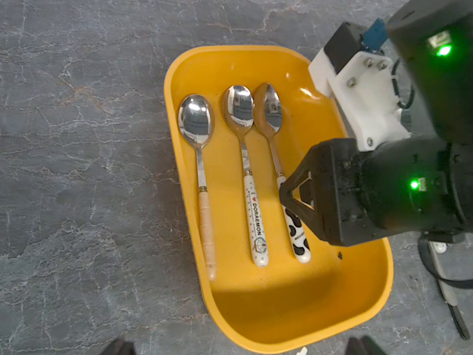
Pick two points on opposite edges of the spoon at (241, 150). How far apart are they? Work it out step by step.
Physical size ~ 16.7 cm
Edge pixels: (235, 85), (253, 261)
Size in pixels = sqrt((253 - 235)**2 + (261 - 85)**2) = 177 px
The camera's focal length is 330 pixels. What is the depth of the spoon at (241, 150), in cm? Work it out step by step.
Depth = focal length * physical size / size in pixels = 330 * 16.7 / 177 = 31.1 cm
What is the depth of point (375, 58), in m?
0.233
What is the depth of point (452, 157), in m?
0.169
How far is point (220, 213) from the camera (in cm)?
31.6
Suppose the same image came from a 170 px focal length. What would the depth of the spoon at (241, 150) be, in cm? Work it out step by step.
Depth = focal length * physical size / size in pixels = 170 * 16.7 / 177 = 16.0 cm
